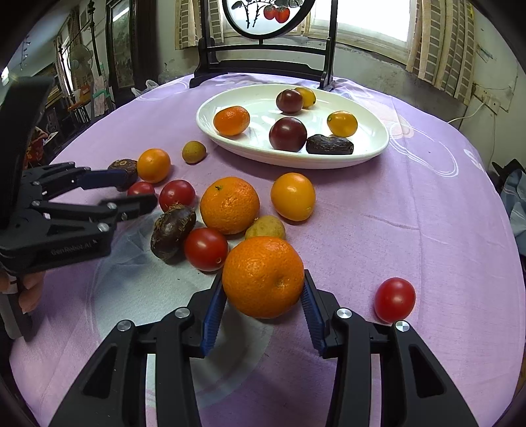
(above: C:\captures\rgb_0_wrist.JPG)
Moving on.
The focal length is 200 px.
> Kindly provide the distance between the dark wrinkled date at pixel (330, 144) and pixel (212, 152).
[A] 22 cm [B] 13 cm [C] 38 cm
B
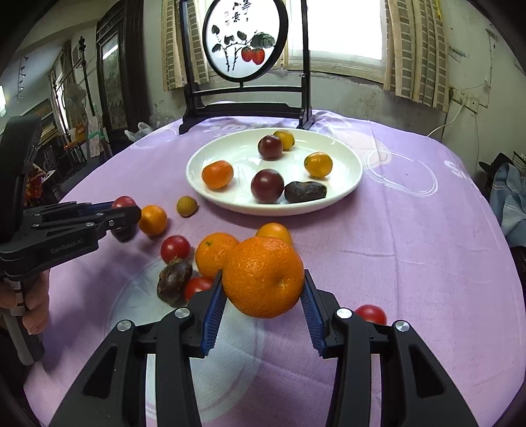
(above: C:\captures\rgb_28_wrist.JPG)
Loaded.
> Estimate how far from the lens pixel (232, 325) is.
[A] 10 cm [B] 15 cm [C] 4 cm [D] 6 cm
B
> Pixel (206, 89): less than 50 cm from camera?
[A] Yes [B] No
B
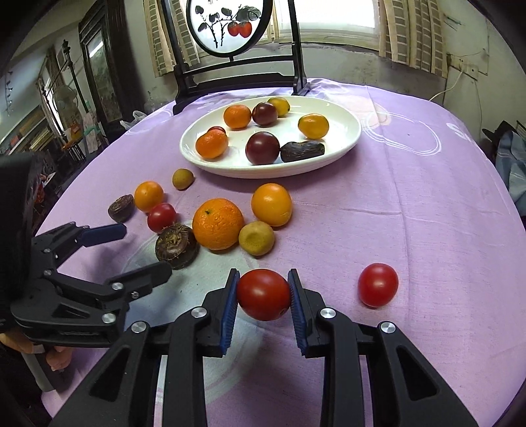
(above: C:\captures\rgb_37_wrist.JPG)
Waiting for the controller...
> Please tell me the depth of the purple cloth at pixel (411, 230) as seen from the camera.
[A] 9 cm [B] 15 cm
B
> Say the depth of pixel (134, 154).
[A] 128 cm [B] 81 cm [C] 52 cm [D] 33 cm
D
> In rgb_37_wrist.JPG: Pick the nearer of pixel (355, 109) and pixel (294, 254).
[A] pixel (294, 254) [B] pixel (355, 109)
A
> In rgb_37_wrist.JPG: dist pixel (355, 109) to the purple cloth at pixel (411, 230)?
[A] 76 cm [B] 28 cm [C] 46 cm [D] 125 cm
B
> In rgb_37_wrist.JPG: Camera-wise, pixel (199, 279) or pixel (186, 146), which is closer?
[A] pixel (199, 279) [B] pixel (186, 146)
A
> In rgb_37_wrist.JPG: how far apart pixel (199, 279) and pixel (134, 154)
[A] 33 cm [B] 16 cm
A
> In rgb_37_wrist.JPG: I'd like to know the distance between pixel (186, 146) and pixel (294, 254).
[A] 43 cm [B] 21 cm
B
